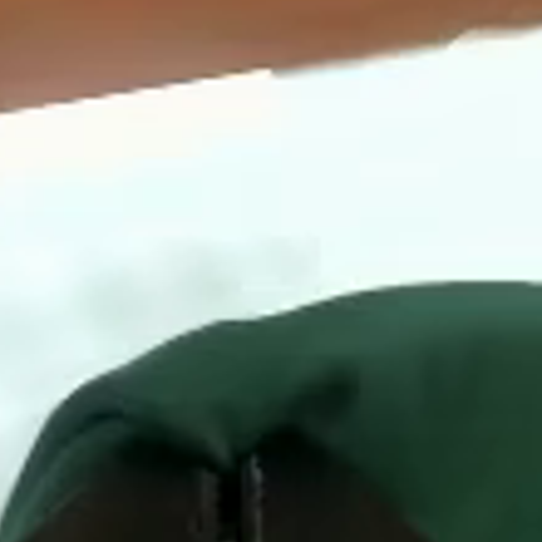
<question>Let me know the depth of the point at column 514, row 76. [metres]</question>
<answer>About 1.072 metres.</answer>
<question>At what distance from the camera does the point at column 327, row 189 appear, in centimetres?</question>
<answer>About 90.0 centimetres.</answer>
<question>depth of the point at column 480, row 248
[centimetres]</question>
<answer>93.7 centimetres from the camera.</answer>
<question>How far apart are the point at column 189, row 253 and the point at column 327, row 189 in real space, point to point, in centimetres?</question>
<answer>Roughly 14.2 centimetres in a straight line.</answer>
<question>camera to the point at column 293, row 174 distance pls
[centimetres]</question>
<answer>It's about 89.1 centimetres away.</answer>
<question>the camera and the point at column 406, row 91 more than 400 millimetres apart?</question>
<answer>Yes.</answer>
